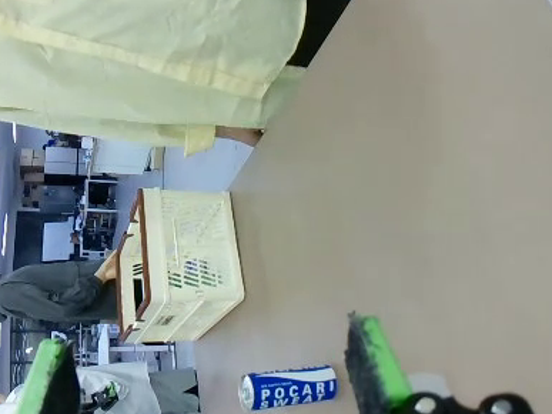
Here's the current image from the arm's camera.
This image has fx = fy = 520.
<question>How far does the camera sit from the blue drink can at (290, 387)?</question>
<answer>Roughly 0.66 meters.</answer>
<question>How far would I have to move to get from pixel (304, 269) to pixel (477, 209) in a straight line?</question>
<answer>Roughly 0.36 meters.</answer>
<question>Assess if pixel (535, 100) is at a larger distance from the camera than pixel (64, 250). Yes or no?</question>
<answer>No.</answer>
